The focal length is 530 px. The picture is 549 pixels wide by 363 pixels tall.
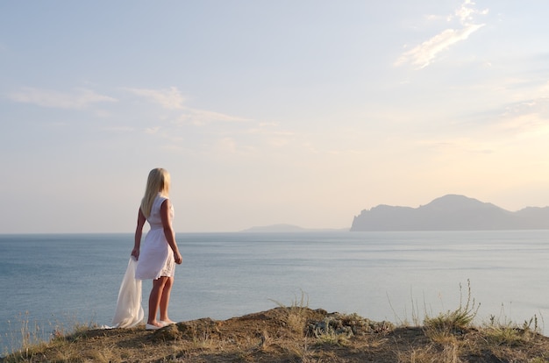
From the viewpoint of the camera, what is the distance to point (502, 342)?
581 cm

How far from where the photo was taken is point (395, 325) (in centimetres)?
772

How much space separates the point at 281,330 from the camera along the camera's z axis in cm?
680

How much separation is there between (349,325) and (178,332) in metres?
2.29

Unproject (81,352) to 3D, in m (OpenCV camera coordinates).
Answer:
(-2.12, 1.88, 5.86)

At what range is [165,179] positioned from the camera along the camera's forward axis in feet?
22.6

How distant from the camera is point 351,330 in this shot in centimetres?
686

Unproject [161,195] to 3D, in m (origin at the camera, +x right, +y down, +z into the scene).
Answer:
(-1.46, 0.19, 6.89)

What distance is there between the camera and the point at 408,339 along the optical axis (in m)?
6.06

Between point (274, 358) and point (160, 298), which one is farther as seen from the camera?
point (160, 298)

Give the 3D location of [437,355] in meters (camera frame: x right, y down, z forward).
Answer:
(1.56, 1.67, 5.11)

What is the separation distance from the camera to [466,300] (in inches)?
1313

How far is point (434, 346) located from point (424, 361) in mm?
797

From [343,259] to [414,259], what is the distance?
10.2 meters

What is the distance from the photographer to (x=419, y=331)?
6438 millimetres

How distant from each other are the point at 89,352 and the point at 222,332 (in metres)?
1.61

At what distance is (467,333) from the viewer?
6344 mm

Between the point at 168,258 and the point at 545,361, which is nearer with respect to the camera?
the point at 545,361

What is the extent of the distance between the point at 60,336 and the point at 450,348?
15.9 ft

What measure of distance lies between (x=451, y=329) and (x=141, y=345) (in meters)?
3.66

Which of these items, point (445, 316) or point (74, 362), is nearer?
point (74, 362)
